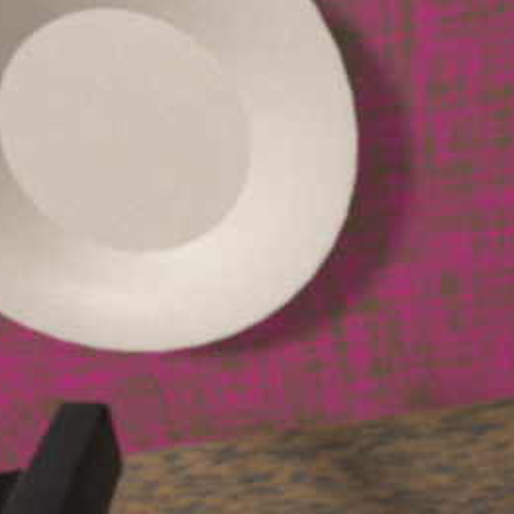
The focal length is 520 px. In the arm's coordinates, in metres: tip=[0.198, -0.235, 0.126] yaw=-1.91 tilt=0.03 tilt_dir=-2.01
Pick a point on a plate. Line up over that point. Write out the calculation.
Plate: at (101, 106)
Where the gripper would land: (319, 243)
Gap right in the picture: about -0.066 m
Gap up in the picture: about 0.040 m
Picture right, in the arm's axes = (cos(yaw), sin(yaw)) = (cos(-1.91), sin(-1.91)) = (-0.333, -0.943)
Picture up, in the arm's axes = (-sin(yaw), cos(yaw)) = (0.943, -0.333)
Move = gap right * picture right + gap up * picture up = -0.066 * (-0.333, -0.943) + 0.040 * (0.943, -0.333) = (0.060, 0.049) m
Target = tip + move = (0.198, -0.235) + (0.060, 0.049) = (0.258, -0.186) m
Distance to move = sqrt(0.060^2 + 0.049^2) = 0.077 m
Lined up before the move (within 0.02 m)? 0.077 >= 0.02, so no
